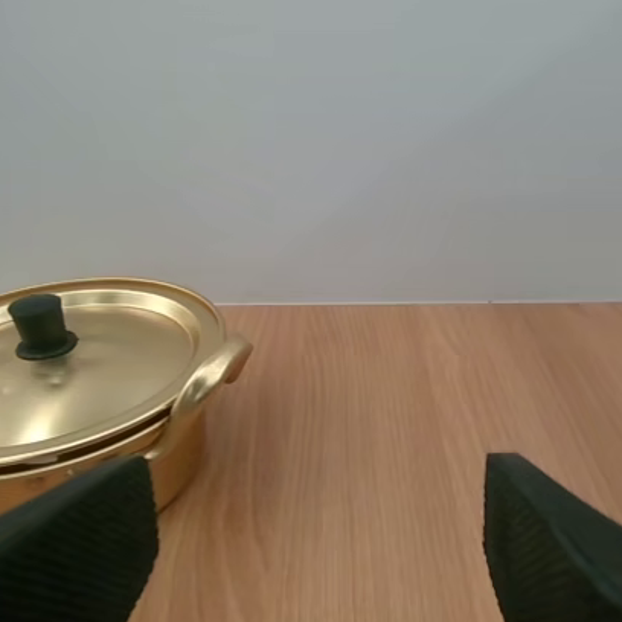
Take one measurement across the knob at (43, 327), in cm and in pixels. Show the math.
Physical span: about 3.3 cm
Edge pixels: (37, 294), (49, 358)
Apparent span = sqrt((49 - 37)^2 + (358 - 294)^2) = 65 px
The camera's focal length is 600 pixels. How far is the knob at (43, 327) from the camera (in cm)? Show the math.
Depth = focal length * physical span / apparent span = 600 * 3.3 / 65 = 30.5 cm
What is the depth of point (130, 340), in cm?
31.3
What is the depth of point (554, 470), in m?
0.334
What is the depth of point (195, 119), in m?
0.438
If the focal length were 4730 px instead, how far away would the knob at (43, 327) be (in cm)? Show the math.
Depth = focal length * physical span / apparent span = 4730 * 3.3 / 65 = 240.1 cm
